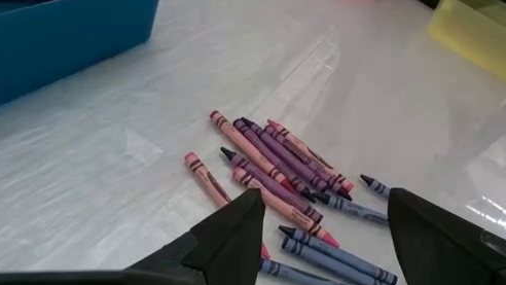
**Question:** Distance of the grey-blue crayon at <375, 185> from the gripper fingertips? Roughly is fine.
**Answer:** roughly 7 in

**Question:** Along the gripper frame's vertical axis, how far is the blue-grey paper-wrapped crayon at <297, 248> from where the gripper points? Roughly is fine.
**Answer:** down 3 in

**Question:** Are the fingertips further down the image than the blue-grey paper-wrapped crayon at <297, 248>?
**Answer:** no

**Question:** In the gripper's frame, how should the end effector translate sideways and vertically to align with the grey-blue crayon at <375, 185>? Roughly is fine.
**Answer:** right 2 in, down 3 in

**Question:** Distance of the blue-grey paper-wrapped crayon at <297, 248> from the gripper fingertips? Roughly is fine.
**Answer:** roughly 5 in

